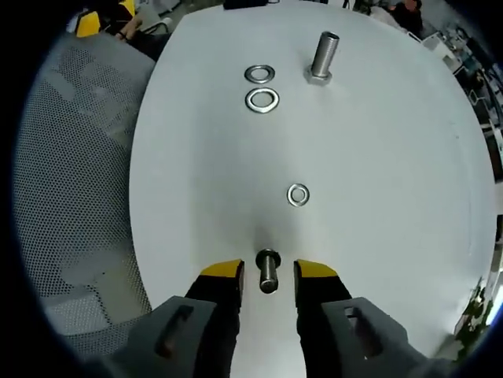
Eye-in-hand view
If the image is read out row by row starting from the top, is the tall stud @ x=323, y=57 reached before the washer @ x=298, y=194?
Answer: Yes.
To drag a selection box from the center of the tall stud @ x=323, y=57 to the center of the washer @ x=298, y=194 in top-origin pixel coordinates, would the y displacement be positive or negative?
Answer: Positive.
